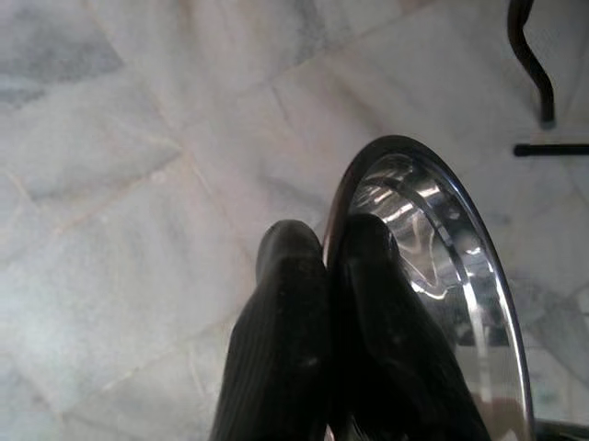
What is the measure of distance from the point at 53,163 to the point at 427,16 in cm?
79.4

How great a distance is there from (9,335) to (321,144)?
60.1 centimetres

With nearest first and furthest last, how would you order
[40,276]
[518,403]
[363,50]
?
[518,403], [40,276], [363,50]

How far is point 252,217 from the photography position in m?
0.657

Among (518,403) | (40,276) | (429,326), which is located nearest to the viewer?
(429,326)

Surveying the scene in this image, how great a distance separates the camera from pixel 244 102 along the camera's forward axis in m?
0.676

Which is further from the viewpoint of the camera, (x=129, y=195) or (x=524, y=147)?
(x=524, y=147)

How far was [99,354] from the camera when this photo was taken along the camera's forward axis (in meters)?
0.599

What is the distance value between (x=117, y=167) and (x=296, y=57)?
38.4cm

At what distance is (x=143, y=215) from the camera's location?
62.9cm

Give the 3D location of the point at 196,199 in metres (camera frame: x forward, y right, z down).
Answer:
(0.646, -0.176, -0.033)

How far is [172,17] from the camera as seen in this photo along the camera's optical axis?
67.1cm

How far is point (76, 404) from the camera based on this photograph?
58.7 cm

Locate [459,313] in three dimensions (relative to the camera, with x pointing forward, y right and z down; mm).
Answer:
(184, 79, 46)

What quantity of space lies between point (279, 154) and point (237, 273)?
22.2 cm

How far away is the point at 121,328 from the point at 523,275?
77.5cm

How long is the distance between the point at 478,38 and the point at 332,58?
1.134ft

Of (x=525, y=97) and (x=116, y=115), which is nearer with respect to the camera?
(x=116, y=115)

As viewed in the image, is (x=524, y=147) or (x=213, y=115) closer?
(x=213, y=115)

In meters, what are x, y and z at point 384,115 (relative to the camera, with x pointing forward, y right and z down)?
(0.773, 0.175, -0.214)

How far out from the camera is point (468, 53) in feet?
2.689

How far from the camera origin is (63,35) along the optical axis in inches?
25.09

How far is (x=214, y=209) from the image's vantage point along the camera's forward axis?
64.9cm
